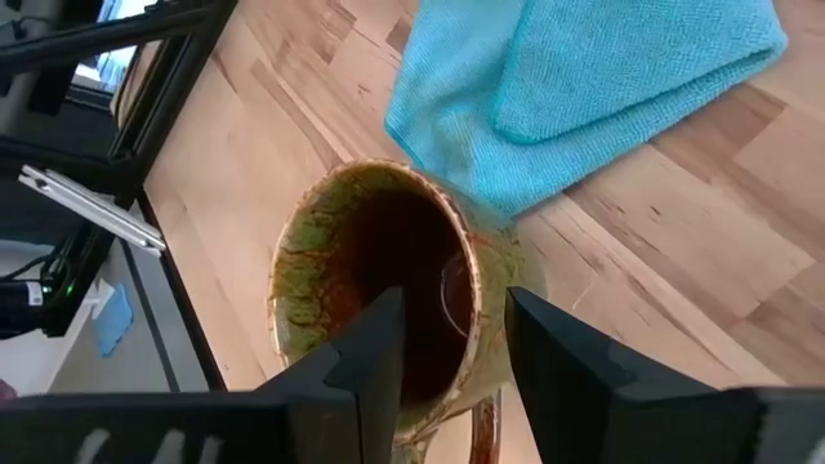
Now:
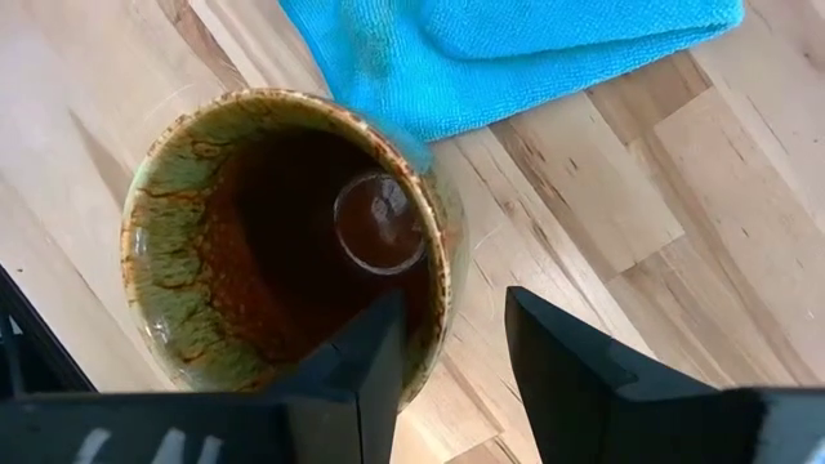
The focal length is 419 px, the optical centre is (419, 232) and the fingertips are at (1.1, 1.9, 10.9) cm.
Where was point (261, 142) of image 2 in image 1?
[358, 210]
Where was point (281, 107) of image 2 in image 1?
[362, 174]
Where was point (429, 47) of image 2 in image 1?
[502, 140]
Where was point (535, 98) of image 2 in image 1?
[598, 158]
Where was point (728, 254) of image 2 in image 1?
out of view
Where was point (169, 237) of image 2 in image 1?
[299, 286]
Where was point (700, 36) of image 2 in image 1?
[751, 67]
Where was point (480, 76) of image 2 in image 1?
[546, 152]
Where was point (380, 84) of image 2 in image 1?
[463, 174]
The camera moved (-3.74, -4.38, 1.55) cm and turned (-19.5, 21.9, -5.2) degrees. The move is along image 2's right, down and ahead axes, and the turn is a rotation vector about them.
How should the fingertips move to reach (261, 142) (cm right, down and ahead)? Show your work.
Same point in image 1: (358, 210)
Lens distortion: small
With the camera's turn undone = (358, 210) rotated by (19.5, -21.9, 5.2) degrees = (169, 25)
Parallax in y = 25 - 142 = -117 px
Pixels from centre = 25 - 232 = -207 px
Depth = (focal length * move down - pixels from centre * move ahead) / parallax = (419 * (-4.38) - (-207) * 1.55) / (-117) = (-1835.22 - (-320.85)) / (-117) = -1514.37 / (-117) = 12.9 cm
Right of the camera = (x - centre x) * depth / focal length = (261 - 419) * 12.9 / 419 = -4.9 cm
Down from the camera = (y - centre y) * depth / focal length = (142 - 232) * 12.9 / 419 = -2.8 cm
Offset = (right, down, depth) - fingertips = (-4.9, -2.8, 12.9) - (1.1, 1.9, 10.9) = (-6.0, -4.7, 2.0) cm
Between the fingers? no
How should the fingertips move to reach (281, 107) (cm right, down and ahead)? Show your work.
Same point in image 1: (362, 174)
Lens distortion: small
With the camera's turn undone = (362, 174) rotated by (19.5, -21.9, 5.2) degrees = (174, -24)
Parallax in y = -24 - 107 = -131 px
Pixels from centre = -24 - 232 = -256 px
Depth = (focal length * move down - pixels from centre * move ahead) / parallax = (419 * (-4.38) - (-256) * 1.55) / (-131) = (-1835.22 - (-396.8)) / (-131) = -1438.42 / (-131) = 11.0 cm
Right of the camera = (x - centre x) * depth / focal length = (281 - 419) * 11.0 / 419 = -3.6 cm
Down from the camera = (y - centre y) * depth / focal length = (107 - 232) * 11.0 / 419 = -3.3 cm
Offset = (right, down, depth) - fingertips = (-3.6, -3.3, 11.0) - (1.1, 1.9, 10.9) = (-4.7, -5.2, 0.1) cm
Between the fingers? no
